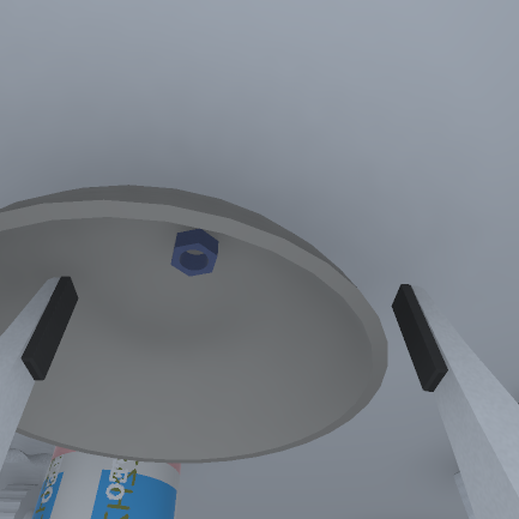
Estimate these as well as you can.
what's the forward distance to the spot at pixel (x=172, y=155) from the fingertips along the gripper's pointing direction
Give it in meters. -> 0.008 m
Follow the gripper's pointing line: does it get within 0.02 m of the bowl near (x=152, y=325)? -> no
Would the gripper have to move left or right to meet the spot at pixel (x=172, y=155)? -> left
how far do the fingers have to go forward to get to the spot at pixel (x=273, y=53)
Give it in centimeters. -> 0.7 cm
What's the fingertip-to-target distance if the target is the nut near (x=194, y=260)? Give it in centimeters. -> 1.3 cm
